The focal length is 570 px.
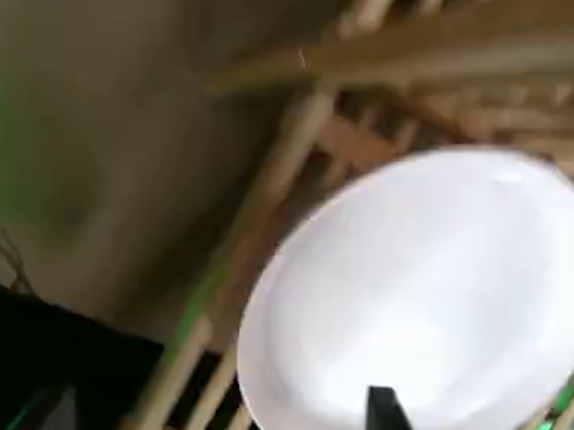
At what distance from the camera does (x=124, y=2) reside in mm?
385

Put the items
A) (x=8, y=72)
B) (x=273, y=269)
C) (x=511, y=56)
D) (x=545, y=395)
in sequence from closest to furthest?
(x=511, y=56)
(x=273, y=269)
(x=545, y=395)
(x=8, y=72)

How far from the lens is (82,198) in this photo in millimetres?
557

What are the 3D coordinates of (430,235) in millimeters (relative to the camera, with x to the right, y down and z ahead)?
(70, 10, 282)

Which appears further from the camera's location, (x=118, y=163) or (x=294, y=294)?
(x=118, y=163)

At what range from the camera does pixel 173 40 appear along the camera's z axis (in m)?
0.41

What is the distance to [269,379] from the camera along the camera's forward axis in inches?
10.75

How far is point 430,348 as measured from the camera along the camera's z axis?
12.51 inches

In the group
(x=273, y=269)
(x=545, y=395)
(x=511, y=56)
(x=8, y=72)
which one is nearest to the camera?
(x=511, y=56)

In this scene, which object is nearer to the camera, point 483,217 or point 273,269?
point 273,269

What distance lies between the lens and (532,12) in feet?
0.42

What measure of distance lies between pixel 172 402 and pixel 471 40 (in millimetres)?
211

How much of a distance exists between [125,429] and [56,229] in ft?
1.23

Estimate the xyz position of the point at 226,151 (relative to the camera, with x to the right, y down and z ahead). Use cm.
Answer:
(-5.2, -5.4, 48.6)

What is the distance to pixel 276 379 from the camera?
277 mm

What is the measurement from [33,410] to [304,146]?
0.16 meters

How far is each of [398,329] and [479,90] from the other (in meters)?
0.14

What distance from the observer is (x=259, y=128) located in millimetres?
463

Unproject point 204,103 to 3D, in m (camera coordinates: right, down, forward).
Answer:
(-0.065, -0.088, 0.447)

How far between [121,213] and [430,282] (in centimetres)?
36.6

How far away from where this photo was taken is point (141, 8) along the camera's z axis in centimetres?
38.6

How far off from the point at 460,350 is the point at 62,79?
35.2cm

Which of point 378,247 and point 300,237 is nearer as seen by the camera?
point 300,237
